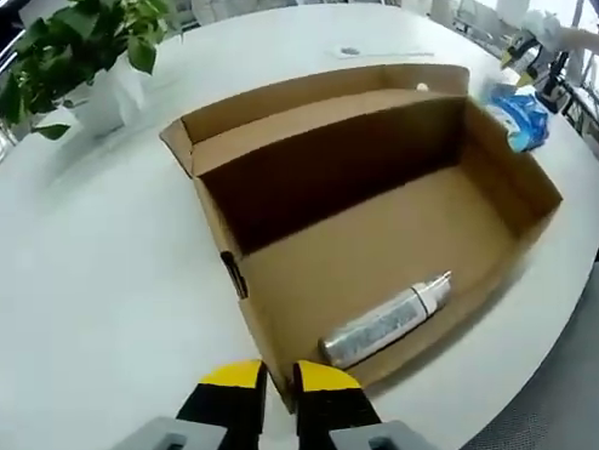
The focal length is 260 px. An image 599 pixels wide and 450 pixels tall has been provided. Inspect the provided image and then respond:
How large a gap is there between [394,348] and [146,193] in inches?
12.09

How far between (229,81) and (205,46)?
284 mm

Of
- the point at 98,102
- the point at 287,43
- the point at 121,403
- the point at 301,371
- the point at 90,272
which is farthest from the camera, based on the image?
the point at 287,43

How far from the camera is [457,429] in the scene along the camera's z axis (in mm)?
136

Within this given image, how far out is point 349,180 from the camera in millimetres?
232

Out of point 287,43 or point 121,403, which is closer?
point 121,403

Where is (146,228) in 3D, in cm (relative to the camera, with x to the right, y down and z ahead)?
(-16.9, 0.2, 24.7)

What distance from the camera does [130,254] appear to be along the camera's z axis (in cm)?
23.2

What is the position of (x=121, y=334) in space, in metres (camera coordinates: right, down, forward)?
(-0.173, 0.104, 0.189)

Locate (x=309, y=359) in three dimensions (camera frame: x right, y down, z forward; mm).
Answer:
(9, 102, 175)

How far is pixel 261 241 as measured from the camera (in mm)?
228

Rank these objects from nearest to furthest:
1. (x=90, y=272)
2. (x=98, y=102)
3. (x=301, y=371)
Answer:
1. (x=301, y=371)
2. (x=90, y=272)
3. (x=98, y=102)

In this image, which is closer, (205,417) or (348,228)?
(205,417)

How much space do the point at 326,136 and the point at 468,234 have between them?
0.177m

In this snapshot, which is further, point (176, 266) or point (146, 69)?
point (146, 69)

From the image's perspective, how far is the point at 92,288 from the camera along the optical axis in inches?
8.38

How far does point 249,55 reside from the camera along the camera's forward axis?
454 millimetres

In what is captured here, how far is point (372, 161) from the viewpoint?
229 mm

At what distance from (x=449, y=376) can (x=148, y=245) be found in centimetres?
31.8

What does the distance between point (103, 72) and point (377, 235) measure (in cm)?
45.2

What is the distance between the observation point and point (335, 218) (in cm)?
23.9

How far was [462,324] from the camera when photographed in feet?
0.605

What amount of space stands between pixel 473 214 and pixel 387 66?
24.0 cm
